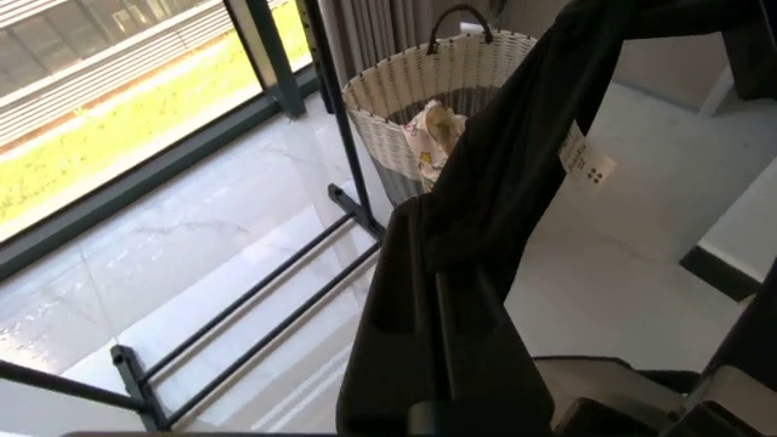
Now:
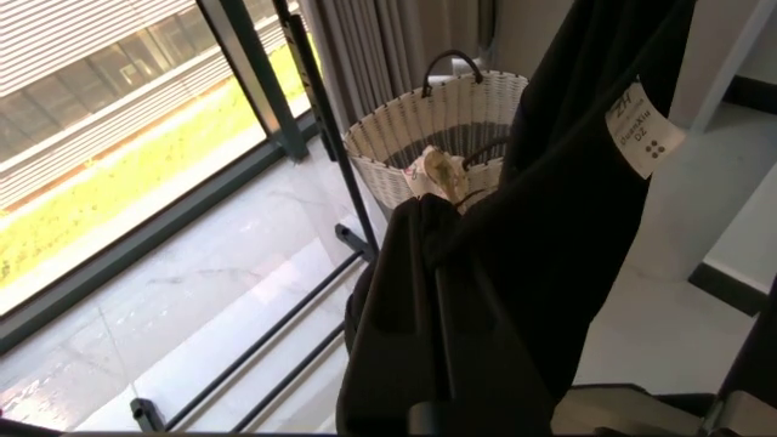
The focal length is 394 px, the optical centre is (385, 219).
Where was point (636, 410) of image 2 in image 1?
[617, 381]
